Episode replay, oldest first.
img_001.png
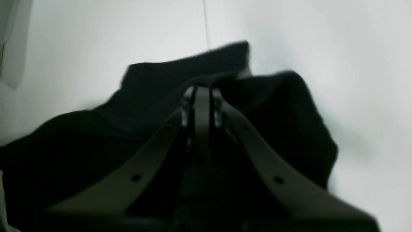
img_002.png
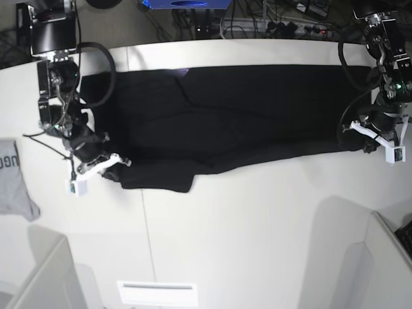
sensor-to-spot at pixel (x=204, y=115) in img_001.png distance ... 10 cm.
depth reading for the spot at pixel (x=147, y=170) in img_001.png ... 6 cm.
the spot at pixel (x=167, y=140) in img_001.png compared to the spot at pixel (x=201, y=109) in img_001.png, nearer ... The spot at pixel (x=167, y=140) in img_001.png.
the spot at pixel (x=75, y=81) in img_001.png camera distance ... 33 cm.
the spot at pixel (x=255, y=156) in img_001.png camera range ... 7 cm.
